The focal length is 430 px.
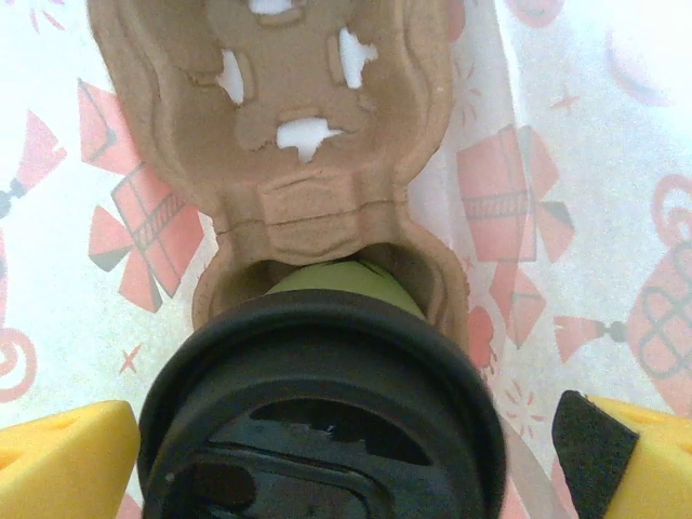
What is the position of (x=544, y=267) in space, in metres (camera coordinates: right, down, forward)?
(0.093, 0.003, 0.193)

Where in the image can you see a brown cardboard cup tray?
(314, 141)

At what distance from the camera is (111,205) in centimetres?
18.0

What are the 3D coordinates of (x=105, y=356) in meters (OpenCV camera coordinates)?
(-0.113, 0.046, 0.202)

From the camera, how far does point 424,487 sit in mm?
82

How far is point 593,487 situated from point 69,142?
0.679 ft

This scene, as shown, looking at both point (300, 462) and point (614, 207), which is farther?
point (614, 207)

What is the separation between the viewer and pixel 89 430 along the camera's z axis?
76mm

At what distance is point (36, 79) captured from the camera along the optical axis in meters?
0.168

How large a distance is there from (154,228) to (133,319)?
45 mm

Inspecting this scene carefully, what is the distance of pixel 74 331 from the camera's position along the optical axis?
0.650 ft

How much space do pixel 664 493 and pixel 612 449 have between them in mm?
11

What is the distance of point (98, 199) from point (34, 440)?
133 millimetres

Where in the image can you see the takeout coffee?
(324, 411)

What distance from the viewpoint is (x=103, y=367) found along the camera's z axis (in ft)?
0.668

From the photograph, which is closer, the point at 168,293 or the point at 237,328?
the point at 237,328

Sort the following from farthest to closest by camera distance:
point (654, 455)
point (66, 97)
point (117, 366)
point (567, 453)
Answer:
point (117, 366), point (66, 97), point (567, 453), point (654, 455)

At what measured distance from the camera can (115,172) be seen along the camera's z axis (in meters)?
0.176

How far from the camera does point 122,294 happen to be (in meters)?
0.191
